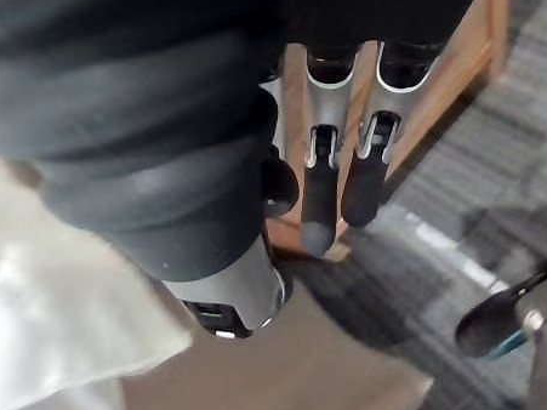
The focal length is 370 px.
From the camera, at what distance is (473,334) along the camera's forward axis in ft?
1.68

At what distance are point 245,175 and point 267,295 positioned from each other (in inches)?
1.69

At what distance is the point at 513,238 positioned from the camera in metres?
0.55

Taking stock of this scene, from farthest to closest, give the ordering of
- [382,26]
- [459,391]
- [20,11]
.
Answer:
[459,391] > [382,26] > [20,11]

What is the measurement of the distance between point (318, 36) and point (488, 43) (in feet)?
1.82

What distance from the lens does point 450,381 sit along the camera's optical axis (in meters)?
0.54

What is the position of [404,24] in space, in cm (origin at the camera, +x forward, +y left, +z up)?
(8.9, -3.1, 4.3)

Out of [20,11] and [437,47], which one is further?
[437,47]

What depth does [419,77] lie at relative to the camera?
0.12 metres

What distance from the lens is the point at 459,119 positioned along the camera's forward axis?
0.64 m

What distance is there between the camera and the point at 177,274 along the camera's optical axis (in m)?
0.07

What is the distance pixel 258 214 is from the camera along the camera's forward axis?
0.08 metres

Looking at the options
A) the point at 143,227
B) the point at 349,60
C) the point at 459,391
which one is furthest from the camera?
the point at 459,391

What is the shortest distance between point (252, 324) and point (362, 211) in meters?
0.08

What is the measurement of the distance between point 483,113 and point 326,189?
1.940 feet

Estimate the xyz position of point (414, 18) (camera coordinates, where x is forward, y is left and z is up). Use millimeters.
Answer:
(88, -33, 44)

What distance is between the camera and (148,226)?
0.200ft

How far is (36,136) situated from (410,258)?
2.087ft

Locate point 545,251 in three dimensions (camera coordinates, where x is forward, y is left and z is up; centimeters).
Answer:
(52.7, -39.6, -6.8)

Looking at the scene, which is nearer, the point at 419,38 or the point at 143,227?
the point at 143,227

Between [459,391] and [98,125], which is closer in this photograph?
[98,125]

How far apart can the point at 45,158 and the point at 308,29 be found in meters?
0.06

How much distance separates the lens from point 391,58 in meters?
0.12
